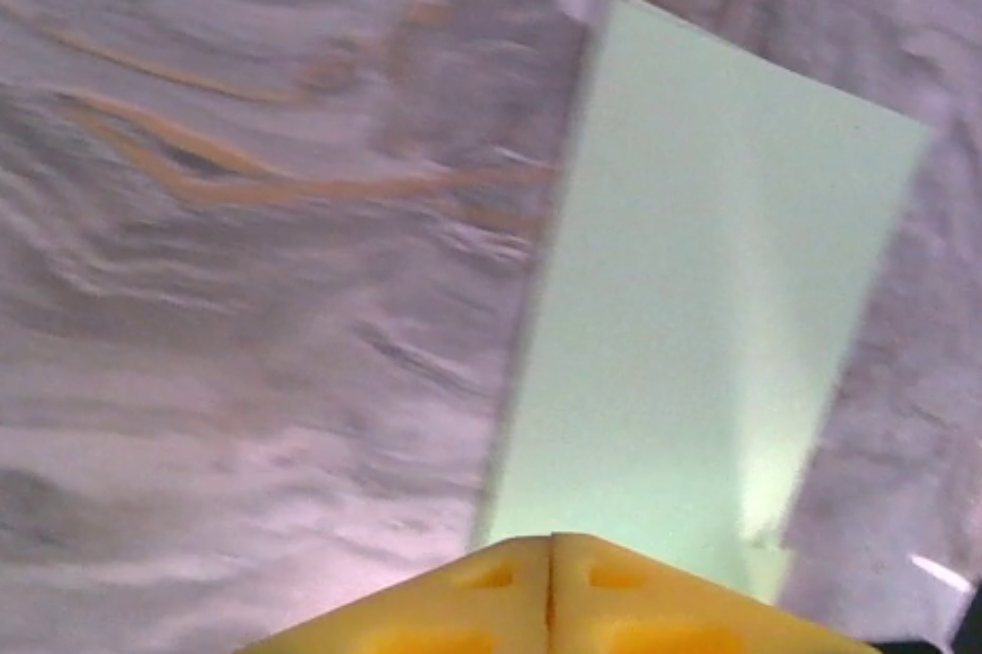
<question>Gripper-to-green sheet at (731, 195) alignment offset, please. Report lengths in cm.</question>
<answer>3.4 cm right, 1.9 cm up</answer>
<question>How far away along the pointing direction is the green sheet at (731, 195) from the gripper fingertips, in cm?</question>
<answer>7.4 cm</answer>
